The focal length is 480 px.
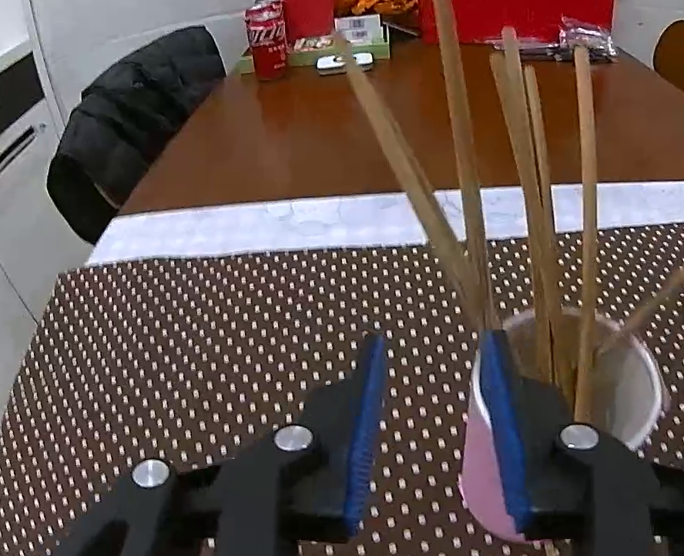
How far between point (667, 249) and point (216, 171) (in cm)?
49.6

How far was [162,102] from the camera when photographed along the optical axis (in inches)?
28.67

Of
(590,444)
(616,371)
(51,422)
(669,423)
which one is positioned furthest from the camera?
(51,422)

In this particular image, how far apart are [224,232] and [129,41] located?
37.55 inches

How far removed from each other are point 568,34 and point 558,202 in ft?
1.876

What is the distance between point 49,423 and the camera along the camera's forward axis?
0.997 feet

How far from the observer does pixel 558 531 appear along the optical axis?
0.066 meters

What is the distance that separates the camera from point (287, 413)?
30.1 centimetres

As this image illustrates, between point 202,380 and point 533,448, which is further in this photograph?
point 202,380

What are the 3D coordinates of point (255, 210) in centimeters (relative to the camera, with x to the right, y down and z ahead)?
(-8.8, -6.6, 46.7)

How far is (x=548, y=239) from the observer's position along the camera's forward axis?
184 millimetres

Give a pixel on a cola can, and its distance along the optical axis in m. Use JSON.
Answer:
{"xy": [265, 41], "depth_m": 0.734}

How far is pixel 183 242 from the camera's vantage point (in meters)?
0.445

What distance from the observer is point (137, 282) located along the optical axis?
40.5 centimetres

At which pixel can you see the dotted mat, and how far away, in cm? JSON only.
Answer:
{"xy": [194, 369], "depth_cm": 33.3}

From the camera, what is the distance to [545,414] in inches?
3.40

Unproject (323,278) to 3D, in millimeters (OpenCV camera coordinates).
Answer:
(-15, 0, 386)

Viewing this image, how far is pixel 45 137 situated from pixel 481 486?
56.22 inches

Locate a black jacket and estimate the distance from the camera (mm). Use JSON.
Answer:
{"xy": [133, 129], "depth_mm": 670}

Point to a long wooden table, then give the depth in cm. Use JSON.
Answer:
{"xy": [348, 129], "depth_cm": 58.2}

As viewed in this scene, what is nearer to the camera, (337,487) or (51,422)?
(337,487)
